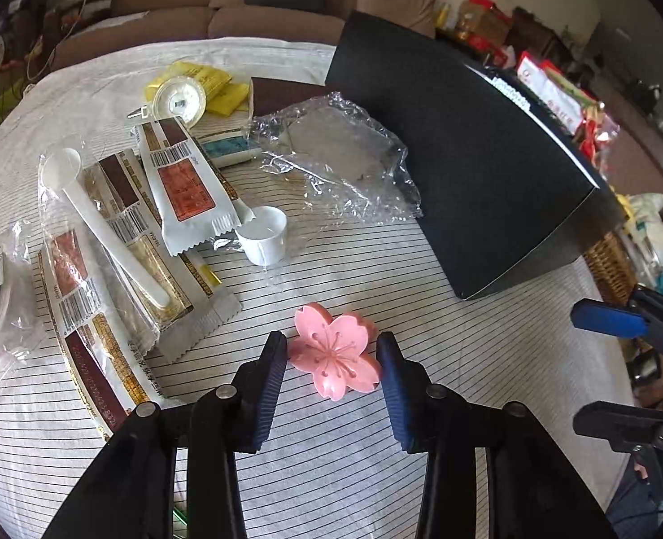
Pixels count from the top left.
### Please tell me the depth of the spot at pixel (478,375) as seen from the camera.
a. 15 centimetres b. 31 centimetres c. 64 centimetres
a.

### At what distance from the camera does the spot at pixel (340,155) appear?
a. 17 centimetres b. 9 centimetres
a.

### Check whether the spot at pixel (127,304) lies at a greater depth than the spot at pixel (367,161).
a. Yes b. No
b.

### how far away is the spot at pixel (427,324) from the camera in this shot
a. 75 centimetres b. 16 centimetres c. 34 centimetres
b.

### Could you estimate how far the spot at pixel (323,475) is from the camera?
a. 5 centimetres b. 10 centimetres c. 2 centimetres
b.

